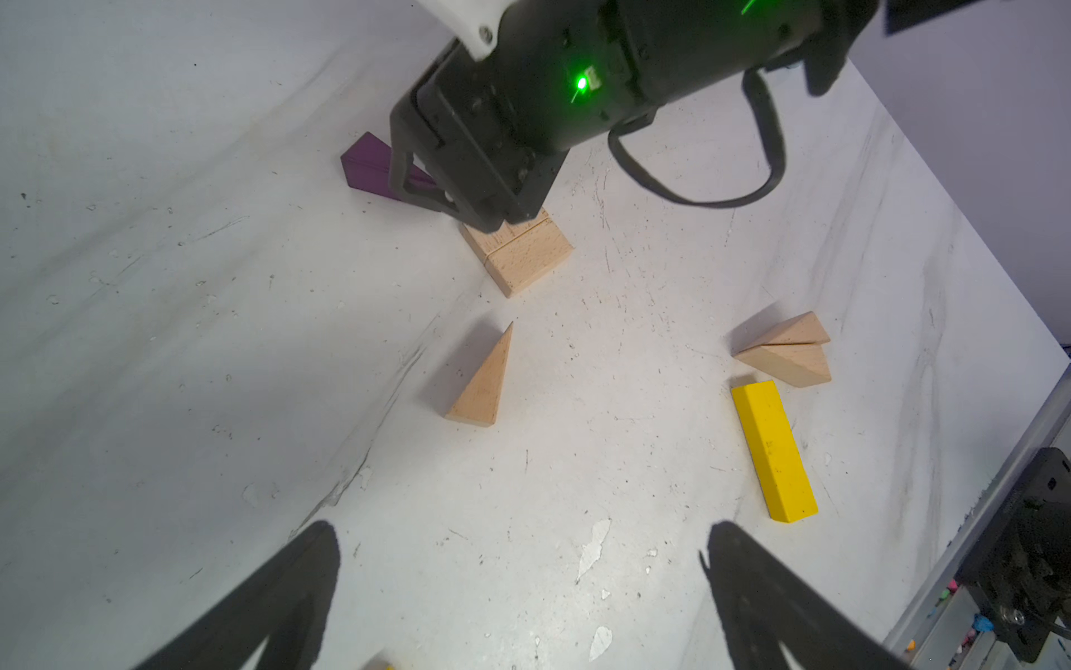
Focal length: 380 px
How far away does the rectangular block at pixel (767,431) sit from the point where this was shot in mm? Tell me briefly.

Approximately 270 mm.

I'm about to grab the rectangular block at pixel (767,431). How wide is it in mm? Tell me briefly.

I'd say 33 mm.

